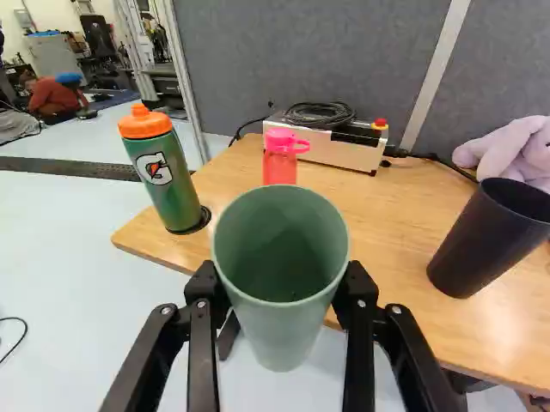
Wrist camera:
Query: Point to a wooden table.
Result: (x=388, y=283)
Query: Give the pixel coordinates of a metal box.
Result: (x=330, y=142)
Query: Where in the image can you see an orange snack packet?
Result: not in frame
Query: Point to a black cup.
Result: (x=490, y=240)
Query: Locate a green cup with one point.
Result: (x=280, y=330)
